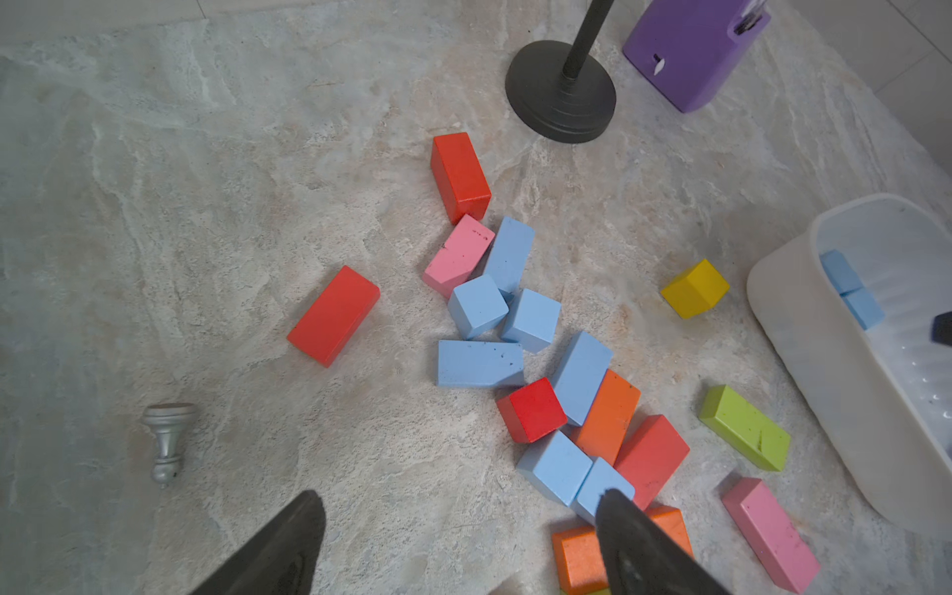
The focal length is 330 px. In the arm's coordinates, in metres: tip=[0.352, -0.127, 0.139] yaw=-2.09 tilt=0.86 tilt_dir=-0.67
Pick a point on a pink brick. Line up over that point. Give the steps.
Pink brick: pixel (791, 565)
Where the gripper would land: (428, 475)
Gap right in the image ≈ 0.240 m
Gap up in the image ≈ -0.053 m
Image right, in the arm's axes = (cos(yaw), sin(yaw)) = (cos(-2.09), sin(-2.09)) = (-0.496, -0.868)
Image up, in the arm's axes = (-sin(yaw), cos(yaw)) = (0.868, -0.496)
Move = gap right × image right + gap up × image up = 0.240 × (-0.496, -0.868) + (-0.053) × (0.868, -0.496) = (-0.165, -0.182) m
Goal = tip + move = (0.352, -0.127) + (-0.165, -0.182) = (0.187, -0.309) m
Length of the move = √((-0.165)² + (-0.182)²) = 0.246 m
Lined up to begin with (within 0.02 m)? 0.246 ≥ 0.02, so no
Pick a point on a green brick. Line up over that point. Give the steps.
Green brick: pixel (735, 420)
Where the gripper would land: (428, 475)
Gap right in the image ≈ 0.220 m
Gap up in the image ≈ 0.032 m
Image right, in the arm's axes = (cos(yaw), sin(yaw)) = (cos(-2.09), sin(-2.09)) = (-0.496, -0.868)
Image up, in the arm's axes = (-sin(yaw), cos(yaw)) = (0.868, -0.496)
Move = gap right × image right + gap up × image up = 0.220 × (-0.496, -0.868) + 0.032 × (0.868, -0.496) = (-0.081, -0.207) m
Goal = tip + move = (0.352, -0.127) + (-0.081, -0.207) = (0.271, -0.334) m
Length of the move = √((-0.081)² + (-0.207)²) = 0.222 m
Lined up to begin with (within 0.02 m)? 0.222 ≥ 0.02, so no
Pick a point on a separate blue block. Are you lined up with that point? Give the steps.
Separate blue block: pixel (603, 478)
Where the gripper would land: (428, 475)
Gap right in the image ≈ 0.101 m
Gap up in the image ≈ -0.002 m
Image right, in the arm's axes = (cos(yaw), sin(yaw)) = (cos(-2.09), sin(-2.09)) = (-0.496, -0.868)
Image up, in the arm's axes = (-sin(yaw), cos(yaw)) = (0.868, -0.496)
Move = gap right × image right + gap up × image up = 0.101 × (-0.496, -0.868) + (-0.002) × (0.868, -0.496) = (-0.052, -0.087) m
Goal = tip + move = (0.352, -0.127) + (-0.052, -0.087) = (0.300, -0.214) m
Length of the move = √((-0.052)² + (-0.087)²) = 0.101 m
Lined up (within 0.02 m)? 0.101 ≥ 0.02, so no
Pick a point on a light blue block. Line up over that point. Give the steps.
Light blue block: pixel (553, 465)
Where the gripper would land: (428, 475)
Gap right in the image ≈ 0.070 m
Gap up in the image ≈ 0.004 m
Image right, in the arm's axes = (cos(yaw), sin(yaw)) = (cos(-2.09), sin(-2.09)) = (-0.496, -0.868)
Image up, in the arm's axes = (-sin(yaw), cos(yaw)) = (0.868, -0.496)
Move = gap right × image right + gap up × image up = 0.070 × (-0.496, -0.868) + 0.004 × (0.868, -0.496) = (-0.031, -0.063) m
Goal = tip + move = (0.352, -0.127) + (-0.031, -0.063) = (0.321, -0.190) m
Length of the move = √((-0.031)² + (-0.063)²) = 0.070 m
Lined up to begin with (within 0.02 m)? 0.070 ≥ 0.02, so no
